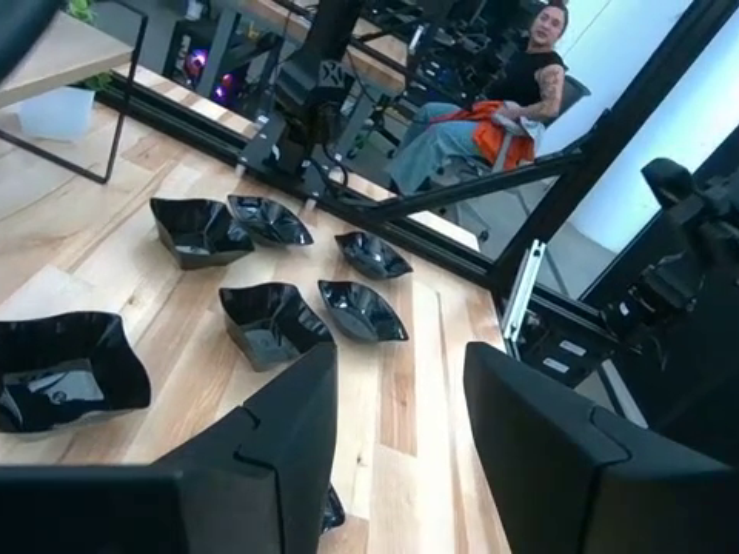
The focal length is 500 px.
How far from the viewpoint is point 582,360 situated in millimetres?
843

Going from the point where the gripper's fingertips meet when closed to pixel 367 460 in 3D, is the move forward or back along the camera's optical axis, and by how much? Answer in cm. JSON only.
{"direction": "forward", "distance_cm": 30.3}

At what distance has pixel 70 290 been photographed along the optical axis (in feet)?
1.323

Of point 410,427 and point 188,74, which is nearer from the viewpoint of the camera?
point 410,427

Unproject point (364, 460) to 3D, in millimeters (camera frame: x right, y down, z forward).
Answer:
(-5, 153, 411)

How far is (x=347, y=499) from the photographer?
14.73 inches

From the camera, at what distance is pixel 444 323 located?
2.110ft

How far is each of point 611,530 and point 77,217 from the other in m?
0.529

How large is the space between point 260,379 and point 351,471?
0.356 feet

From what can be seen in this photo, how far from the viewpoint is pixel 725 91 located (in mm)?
3187

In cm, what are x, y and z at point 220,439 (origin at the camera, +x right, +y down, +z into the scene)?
(-1.9, 2.1, 6.4)

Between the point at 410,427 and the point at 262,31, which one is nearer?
the point at 410,427

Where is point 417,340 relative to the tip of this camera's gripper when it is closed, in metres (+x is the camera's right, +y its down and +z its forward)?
(0.049, 0.055, 0.478)

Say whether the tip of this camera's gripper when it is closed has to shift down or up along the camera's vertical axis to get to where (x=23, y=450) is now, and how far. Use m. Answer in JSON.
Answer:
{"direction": "down", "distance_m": 0.085}

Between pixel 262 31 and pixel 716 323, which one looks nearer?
pixel 716 323

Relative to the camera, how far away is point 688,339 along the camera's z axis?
2.311 metres

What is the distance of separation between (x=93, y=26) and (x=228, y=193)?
0.229 meters

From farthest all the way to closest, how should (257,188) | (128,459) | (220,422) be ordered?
(257,188), (128,459), (220,422)

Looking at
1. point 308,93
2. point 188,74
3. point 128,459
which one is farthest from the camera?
point 188,74

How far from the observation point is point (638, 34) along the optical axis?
148.10 inches

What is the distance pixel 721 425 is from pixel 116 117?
7.711 ft

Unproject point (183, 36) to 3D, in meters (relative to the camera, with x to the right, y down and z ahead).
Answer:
(-0.970, -1.256, 2.579)

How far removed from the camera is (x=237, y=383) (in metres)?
0.412

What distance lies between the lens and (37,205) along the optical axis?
0.462 meters

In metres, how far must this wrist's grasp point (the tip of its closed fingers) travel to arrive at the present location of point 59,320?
0.317

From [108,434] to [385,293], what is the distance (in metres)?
0.374

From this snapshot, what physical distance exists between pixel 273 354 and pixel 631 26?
4342mm
